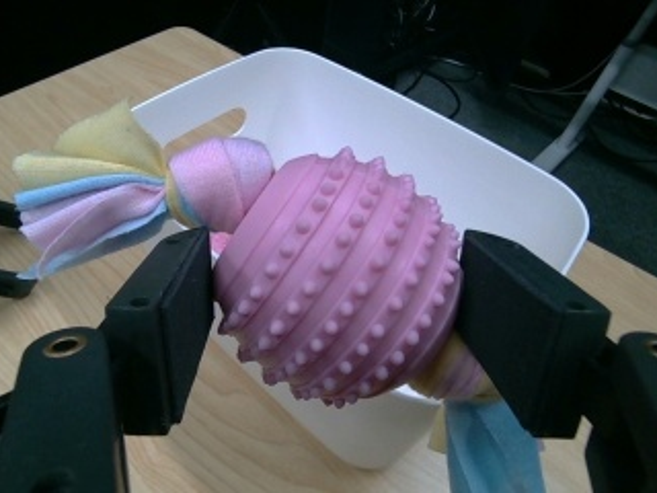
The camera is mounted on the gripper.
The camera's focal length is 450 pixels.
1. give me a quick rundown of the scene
A black two-jaw gripper is holding a pink studded toy with knotted pastel fabric ends. Behind and below it is a white plastic bin on a light wood-grain table. The background is dark, with some cables and a grey metal leg over the floor.
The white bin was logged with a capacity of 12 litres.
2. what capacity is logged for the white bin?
12 litres
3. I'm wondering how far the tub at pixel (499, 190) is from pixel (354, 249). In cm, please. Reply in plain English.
Around 23.6 cm, point to point.
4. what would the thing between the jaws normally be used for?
It looks like a pet chew toy, normally used for a dog to chew, tug or fetch.
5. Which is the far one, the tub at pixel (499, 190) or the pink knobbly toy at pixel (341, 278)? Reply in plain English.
The farther one is the tub.
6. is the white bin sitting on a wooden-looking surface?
Yes, it's on a light wood-grain tabletop.
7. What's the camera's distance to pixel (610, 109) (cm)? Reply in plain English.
It's 176.8 cm away.
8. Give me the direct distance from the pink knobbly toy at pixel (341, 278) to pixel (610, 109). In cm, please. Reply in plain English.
My estimate is 206.1 cm.
